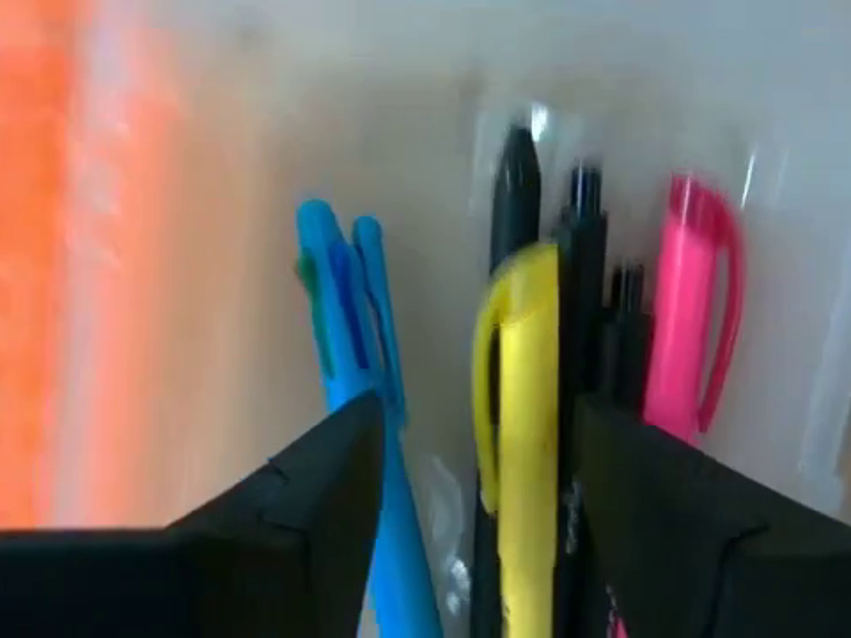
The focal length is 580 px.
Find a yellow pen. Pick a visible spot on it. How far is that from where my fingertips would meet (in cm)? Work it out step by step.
Where the fingertips would meet: at (489, 424), depth ≈ 11.0 cm
Yellow pen: at (522, 303), depth ≈ 10.0 cm
Ahead = object depth − fingertip depth = 10.0 − 11.0 = -1.0 cm
Right of the fingertips ≈ 0.5 cm
Down from the fingertips ≈ -2.3 cm
Total distance = √(ahead² + right² + down²) = √((-1.0)² + 0.5² + (-2.3)²) = 2.6 cm
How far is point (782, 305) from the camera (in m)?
0.123
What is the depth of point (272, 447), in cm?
13.3
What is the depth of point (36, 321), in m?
0.133
